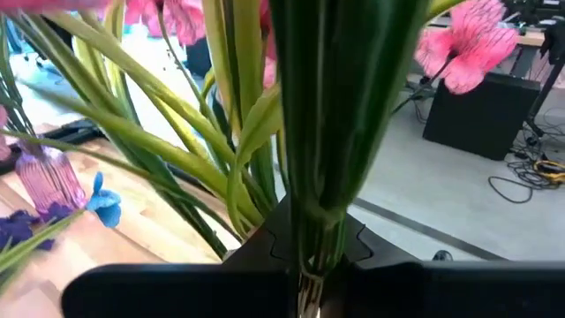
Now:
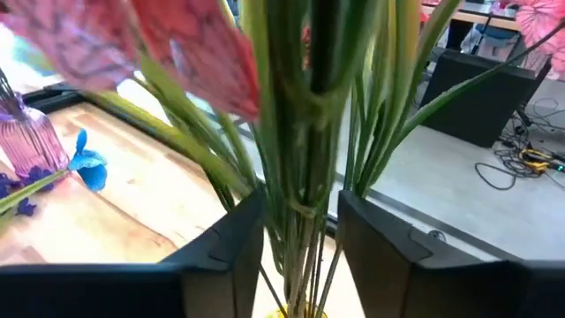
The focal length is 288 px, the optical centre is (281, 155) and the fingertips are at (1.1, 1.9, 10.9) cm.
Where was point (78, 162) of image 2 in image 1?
[95, 202]
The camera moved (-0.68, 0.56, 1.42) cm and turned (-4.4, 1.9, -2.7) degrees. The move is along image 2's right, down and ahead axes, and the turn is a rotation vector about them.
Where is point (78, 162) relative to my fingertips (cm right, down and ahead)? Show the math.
In image 1: (95, 202)
Lens distortion: small
With the camera's turn undone = (95, 202) rotated by (4.4, -1.9, 2.7) degrees = (81, 171)
Shift in y = 171 - 162 = 9 px, too small to triangulate
Estimated depth: about 15.9 cm
Right of the camera: about -11.4 cm
Down from the camera: about 0.4 cm
Offset = (right, down, depth) - fingertips = (-11.4, 0.4, 15.9) - (1.1, 1.9, 10.9) = (-12.5, -1.5, 5.0) cm
Is that point where the fingertips would close? no
